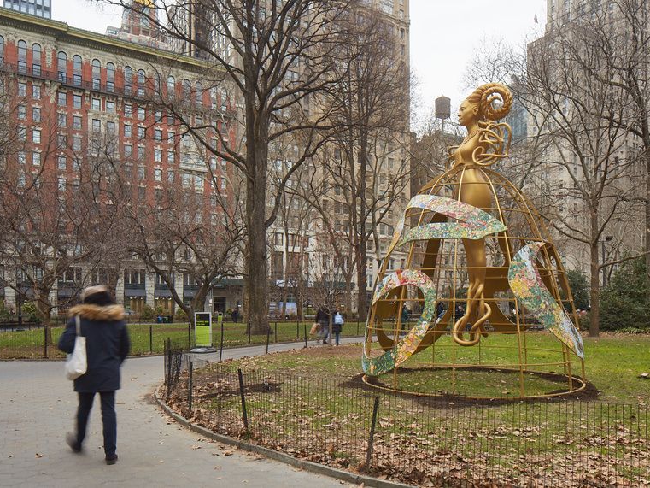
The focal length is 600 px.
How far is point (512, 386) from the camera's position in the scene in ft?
40.1

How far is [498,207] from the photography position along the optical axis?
11.1 metres

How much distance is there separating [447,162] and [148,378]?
29.9ft

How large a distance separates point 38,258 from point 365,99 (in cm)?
1741

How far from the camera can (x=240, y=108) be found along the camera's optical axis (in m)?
41.3

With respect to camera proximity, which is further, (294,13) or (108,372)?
(294,13)

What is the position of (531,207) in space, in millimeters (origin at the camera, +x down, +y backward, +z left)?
(-758, -12474, -4262)

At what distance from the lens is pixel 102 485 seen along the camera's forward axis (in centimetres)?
632

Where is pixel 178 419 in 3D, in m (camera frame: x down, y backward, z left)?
(2.84, -9.77, 2.38)

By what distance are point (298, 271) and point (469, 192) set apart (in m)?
31.2

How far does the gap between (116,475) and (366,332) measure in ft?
21.4

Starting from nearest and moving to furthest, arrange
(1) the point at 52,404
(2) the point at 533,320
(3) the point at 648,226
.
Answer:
(1) the point at 52,404, (3) the point at 648,226, (2) the point at 533,320

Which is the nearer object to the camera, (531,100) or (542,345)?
(542,345)

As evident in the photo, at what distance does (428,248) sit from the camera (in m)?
13.6

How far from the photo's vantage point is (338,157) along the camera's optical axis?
47.7 metres

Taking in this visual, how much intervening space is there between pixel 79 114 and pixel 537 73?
53159 mm

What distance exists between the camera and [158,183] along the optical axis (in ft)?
139

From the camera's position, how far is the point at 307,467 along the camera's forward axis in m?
7.11

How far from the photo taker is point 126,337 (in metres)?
7.16

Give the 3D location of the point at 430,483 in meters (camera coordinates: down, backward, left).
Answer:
(2.48, -6.28, -1.10)

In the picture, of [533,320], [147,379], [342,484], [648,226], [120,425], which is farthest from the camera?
[533,320]

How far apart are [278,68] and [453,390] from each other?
17.8m

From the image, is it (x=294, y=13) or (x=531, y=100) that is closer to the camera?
(x=294, y=13)
